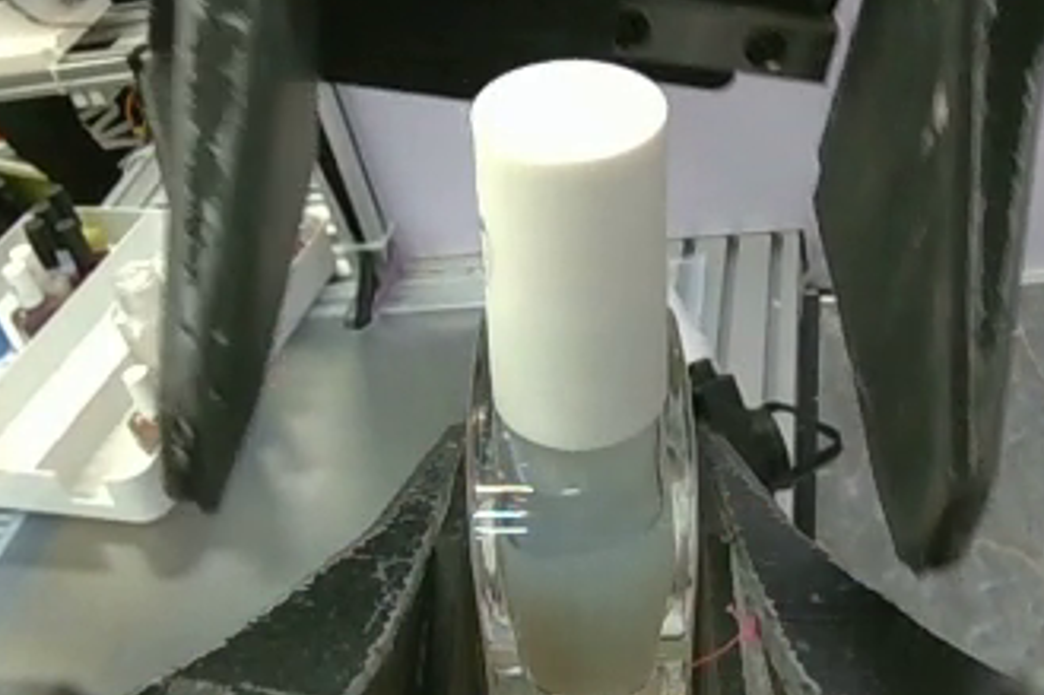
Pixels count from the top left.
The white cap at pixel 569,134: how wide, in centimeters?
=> 1.5 cm
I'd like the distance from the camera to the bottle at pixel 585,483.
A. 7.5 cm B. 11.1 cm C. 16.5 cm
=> B
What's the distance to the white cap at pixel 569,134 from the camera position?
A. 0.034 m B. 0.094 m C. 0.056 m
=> B
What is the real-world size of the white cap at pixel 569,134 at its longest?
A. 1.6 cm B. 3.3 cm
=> B
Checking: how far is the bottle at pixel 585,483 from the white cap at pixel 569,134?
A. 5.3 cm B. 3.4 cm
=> B
